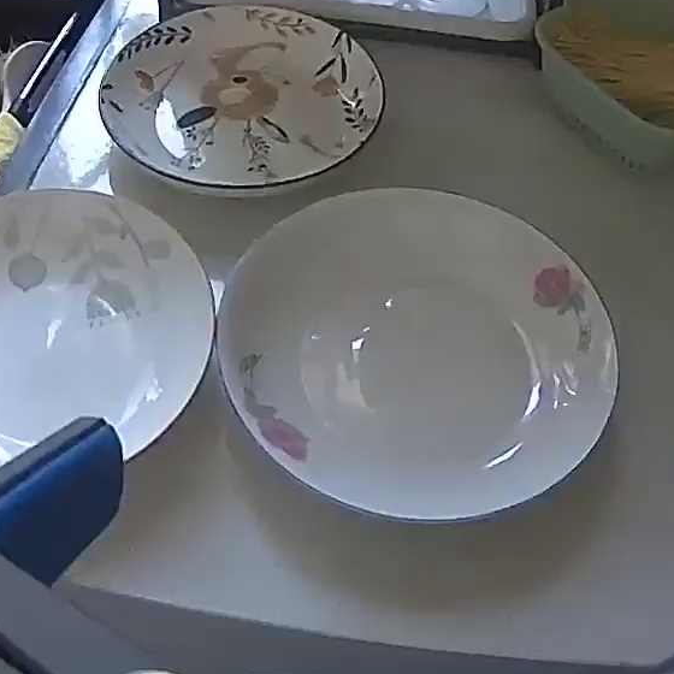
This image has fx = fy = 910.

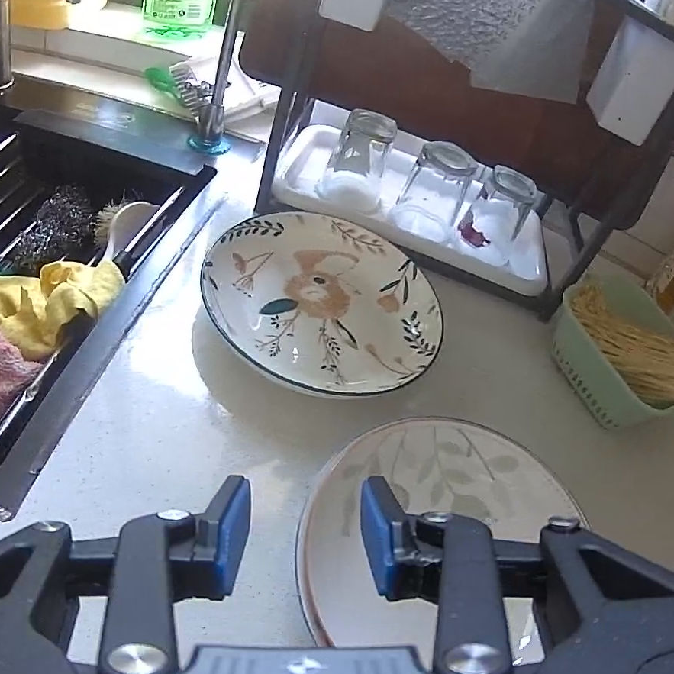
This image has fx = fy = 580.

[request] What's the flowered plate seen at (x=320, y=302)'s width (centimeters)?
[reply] 18.4
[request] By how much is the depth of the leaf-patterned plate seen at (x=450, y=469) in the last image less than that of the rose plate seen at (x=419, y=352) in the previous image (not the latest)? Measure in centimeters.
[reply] 12.1
